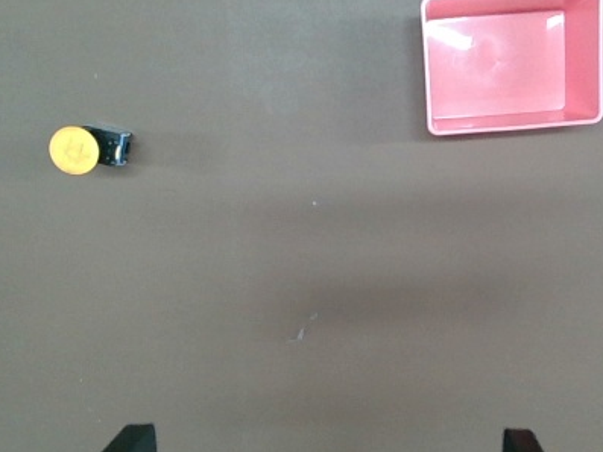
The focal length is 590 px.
**The yellow button at [75, 150] — depth? Roughly is fine.**
around 47 centimetres

**To pick up the yellow button at [75, 150], how wide is it across? Roughly is fine.**
around 4 centimetres

